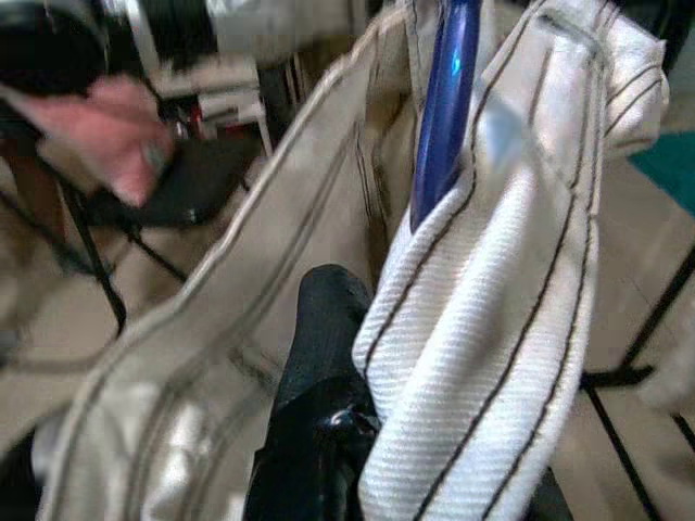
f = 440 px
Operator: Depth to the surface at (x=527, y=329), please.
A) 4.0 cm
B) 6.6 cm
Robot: B) 6.6 cm
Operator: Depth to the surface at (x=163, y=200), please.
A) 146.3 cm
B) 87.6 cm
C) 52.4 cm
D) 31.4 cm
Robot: B) 87.6 cm
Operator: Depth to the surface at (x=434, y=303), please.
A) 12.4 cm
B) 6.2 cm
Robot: B) 6.2 cm
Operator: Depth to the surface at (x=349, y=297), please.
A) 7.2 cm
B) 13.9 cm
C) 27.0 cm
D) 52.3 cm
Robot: A) 7.2 cm
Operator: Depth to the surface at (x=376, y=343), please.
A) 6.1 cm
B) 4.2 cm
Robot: A) 6.1 cm
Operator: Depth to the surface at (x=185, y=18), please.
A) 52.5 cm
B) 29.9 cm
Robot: B) 29.9 cm
